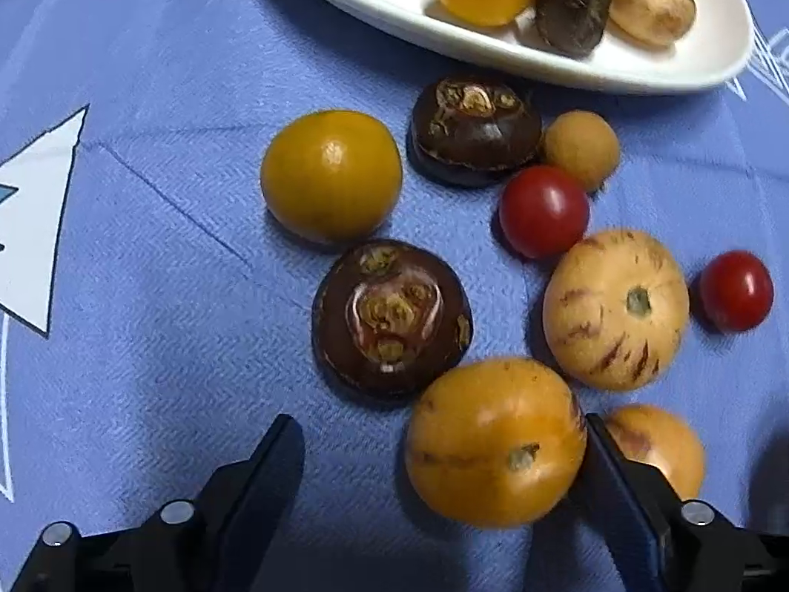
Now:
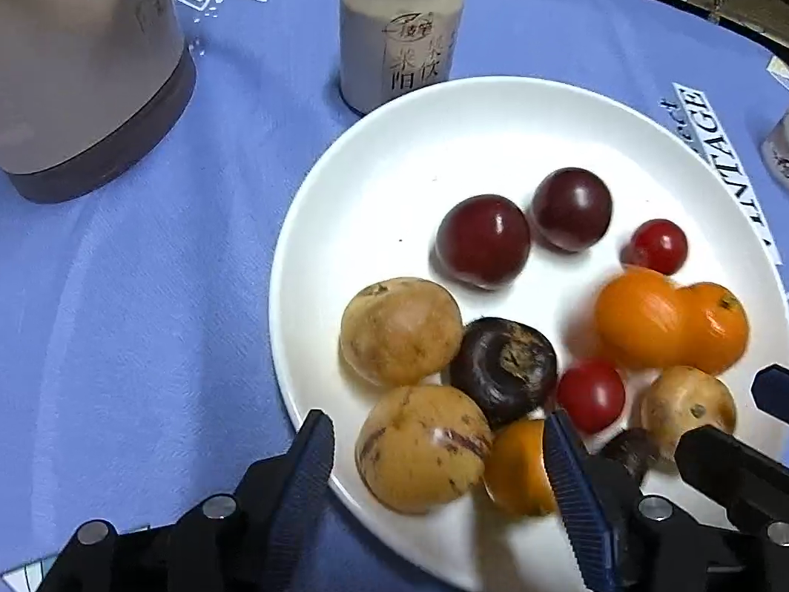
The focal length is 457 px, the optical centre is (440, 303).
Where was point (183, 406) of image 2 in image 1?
[154, 11]
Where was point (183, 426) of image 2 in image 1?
[150, 23]
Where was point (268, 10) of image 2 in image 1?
out of view
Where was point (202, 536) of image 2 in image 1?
on the gripper
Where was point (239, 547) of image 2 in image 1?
on the gripper
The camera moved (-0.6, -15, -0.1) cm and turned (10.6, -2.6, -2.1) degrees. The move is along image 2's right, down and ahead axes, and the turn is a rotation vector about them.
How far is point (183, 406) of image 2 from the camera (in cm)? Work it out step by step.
In image 1: (154, 11)
Lens distortion: too large to triangulate
Depth by eye ≈ 17.1 cm
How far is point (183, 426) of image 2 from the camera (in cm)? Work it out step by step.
In image 1: (150, 23)
Lens distortion: too large to triangulate
Depth by eye ≈ 16.8 cm
